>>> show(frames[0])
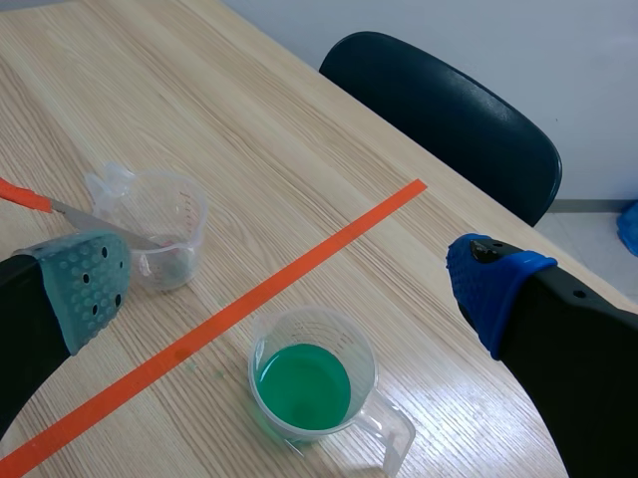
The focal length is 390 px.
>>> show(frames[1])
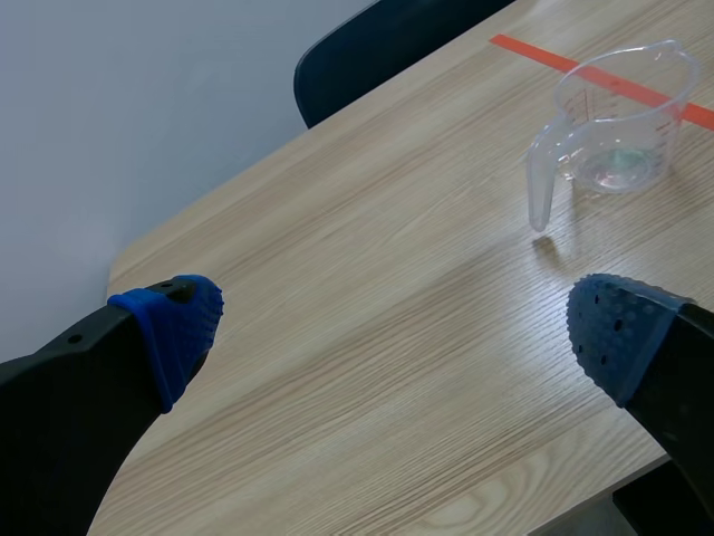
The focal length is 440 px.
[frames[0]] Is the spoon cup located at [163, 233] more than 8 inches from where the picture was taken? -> Yes
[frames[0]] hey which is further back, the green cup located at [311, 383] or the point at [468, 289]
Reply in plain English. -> Depth comparison of the green cup located at [311, 383] and the point at [468, 289]: the farther is the green cup located at [311, 383].
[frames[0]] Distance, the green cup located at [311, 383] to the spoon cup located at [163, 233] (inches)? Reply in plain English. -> Going straight from the green cup located at [311, 383] to the spoon cup located at [163, 233] covers 9 inches.
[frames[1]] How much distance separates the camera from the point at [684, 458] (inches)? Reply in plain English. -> The point at [684, 458] has a depth from the camera of 3 inches.
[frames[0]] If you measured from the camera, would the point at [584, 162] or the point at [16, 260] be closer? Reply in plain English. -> Of the point at [584, 162] and the point at [16, 260], nearest the camera position is the point at [16, 260].
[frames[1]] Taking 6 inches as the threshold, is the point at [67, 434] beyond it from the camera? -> No
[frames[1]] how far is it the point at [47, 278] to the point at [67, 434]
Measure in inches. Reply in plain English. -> The distance separating the point at [47, 278] and the point at [67, 434] is roughly 25 inches.
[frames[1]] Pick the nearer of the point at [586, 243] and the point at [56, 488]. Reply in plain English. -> In the depth comparison of the point at [586, 243] and the point at [56, 488], the closer one is the point at [56, 488].
